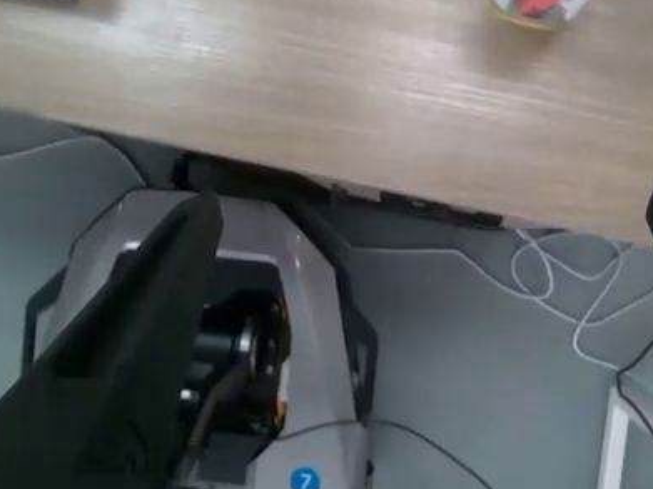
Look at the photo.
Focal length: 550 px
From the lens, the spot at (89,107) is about 38.7 centimeters away.
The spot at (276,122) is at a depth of 37.1 centimeters.
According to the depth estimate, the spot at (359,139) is 36.4 centimeters from the camera.
